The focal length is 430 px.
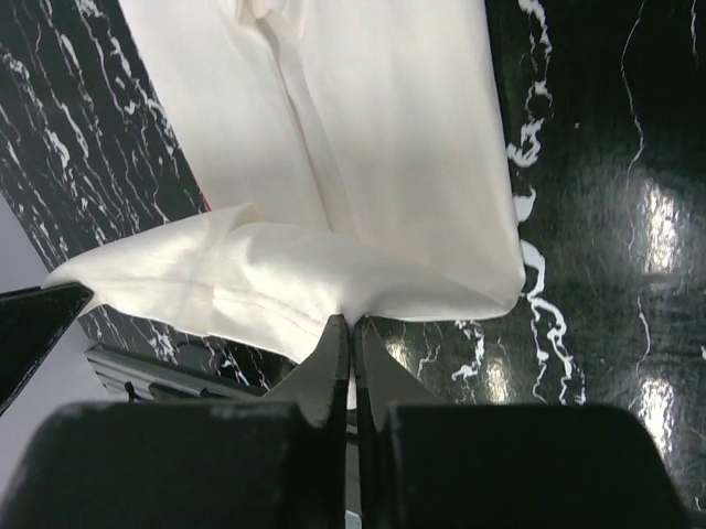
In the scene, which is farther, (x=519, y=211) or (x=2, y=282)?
(x=2, y=282)

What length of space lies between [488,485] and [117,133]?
0.45 meters

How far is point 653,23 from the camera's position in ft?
0.55

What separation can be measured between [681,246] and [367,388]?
190 millimetres

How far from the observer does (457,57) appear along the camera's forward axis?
8.06 inches

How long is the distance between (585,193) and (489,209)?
48mm

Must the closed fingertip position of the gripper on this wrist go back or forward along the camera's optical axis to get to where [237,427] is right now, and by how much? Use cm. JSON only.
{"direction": "back", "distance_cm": 11.6}

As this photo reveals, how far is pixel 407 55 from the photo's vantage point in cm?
21.3

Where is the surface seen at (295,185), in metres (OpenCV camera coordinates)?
(-0.042, -0.056, 0.292)

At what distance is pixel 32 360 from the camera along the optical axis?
245 millimetres

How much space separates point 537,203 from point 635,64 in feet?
0.24

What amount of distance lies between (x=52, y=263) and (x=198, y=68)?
51.3cm

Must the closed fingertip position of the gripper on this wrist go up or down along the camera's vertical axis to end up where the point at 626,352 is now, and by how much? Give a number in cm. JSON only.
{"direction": "down", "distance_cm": 2.6}

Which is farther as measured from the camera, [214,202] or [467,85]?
[214,202]

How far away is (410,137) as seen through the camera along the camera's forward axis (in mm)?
235

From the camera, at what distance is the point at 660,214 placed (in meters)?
0.20

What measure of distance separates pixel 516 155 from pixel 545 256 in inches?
2.26

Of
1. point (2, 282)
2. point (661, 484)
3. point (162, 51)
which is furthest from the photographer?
point (2, 282)

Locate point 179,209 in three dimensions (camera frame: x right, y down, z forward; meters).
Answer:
(-0.165, -0.055, 0.397)

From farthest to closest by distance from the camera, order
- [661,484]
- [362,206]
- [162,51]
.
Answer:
1. [162,51]
2. [362,206]
3. [661,484]

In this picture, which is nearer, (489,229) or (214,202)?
(489,229)

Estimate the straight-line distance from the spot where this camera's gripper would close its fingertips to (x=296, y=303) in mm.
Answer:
34

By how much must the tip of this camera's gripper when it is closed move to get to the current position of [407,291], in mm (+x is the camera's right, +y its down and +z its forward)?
(20, -11, 10)

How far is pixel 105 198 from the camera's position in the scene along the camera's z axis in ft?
1.51

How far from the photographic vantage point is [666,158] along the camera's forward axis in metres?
0.18

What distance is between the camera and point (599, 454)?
32 mm

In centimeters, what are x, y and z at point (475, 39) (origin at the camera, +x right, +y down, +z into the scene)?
(5.5, -10.6, 19.8)
